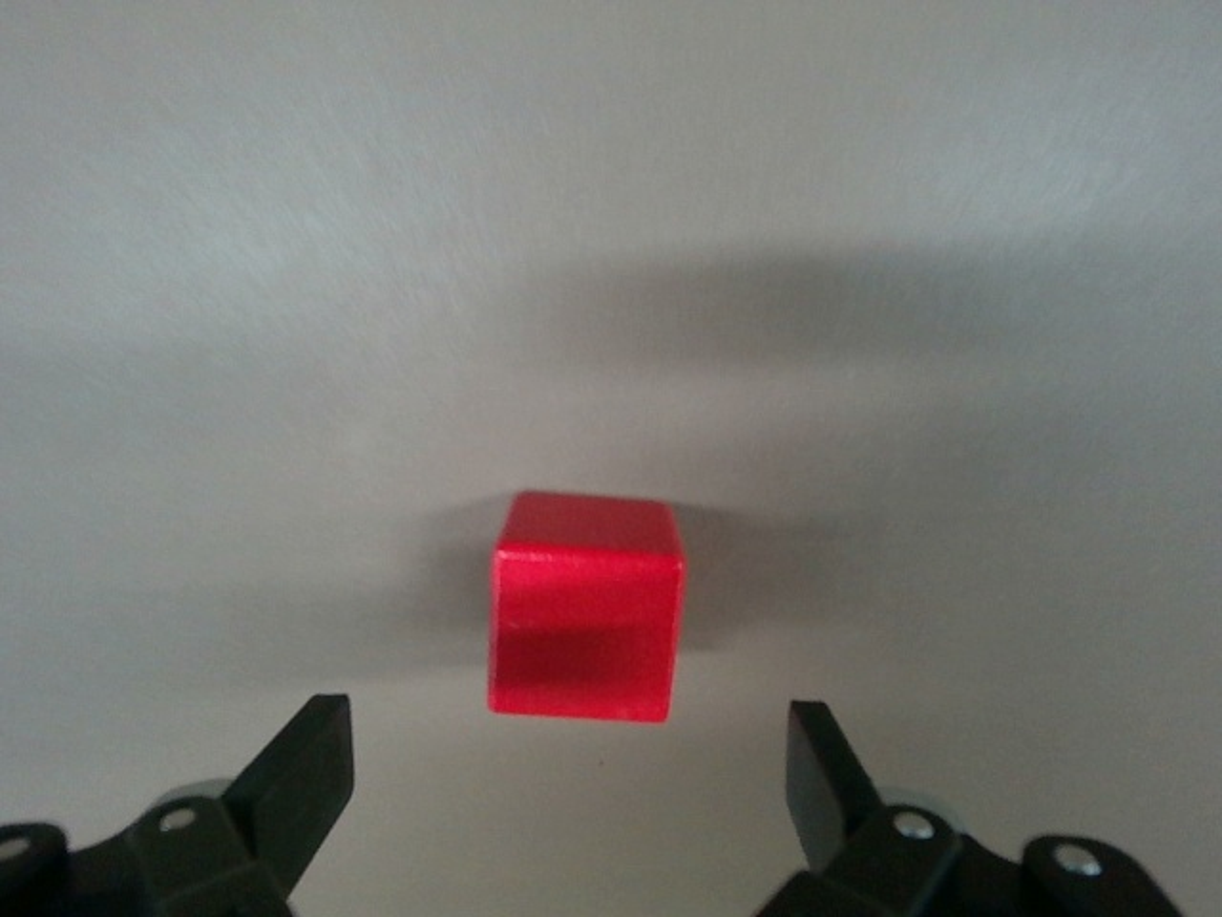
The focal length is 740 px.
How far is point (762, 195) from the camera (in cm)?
22.0
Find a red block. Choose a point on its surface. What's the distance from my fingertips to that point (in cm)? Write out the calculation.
Where the fingertips would meet: pixel (570, 746), depth ≈ 16.4 cm
Red block: pixel (587, 568), depth ≈ 19.6 cm
Ahead = object depth − fingertip depth = 19.6 − 16.4 = 3.2 cm
Right of the fingertips ≈ 0.2 cm
Down from the fingertips ≈ -3.5 cm
Distance = √(ahead² + right² + down²) = √(3.2² + 0.2² + (-3.5)²) = 4.7 cm
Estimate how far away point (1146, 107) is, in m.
0.214
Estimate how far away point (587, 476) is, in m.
0.242
